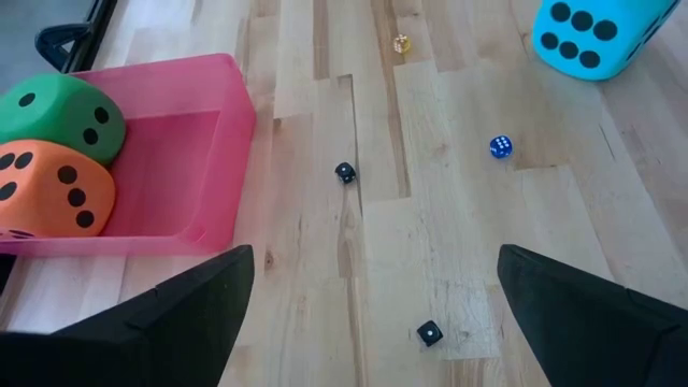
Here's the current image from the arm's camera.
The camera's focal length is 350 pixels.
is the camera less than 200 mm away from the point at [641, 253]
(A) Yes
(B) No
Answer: B
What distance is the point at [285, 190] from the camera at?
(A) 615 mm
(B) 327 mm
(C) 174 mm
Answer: B
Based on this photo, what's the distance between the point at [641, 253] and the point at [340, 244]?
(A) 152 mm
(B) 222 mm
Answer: B
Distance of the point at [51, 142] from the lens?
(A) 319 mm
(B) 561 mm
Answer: A
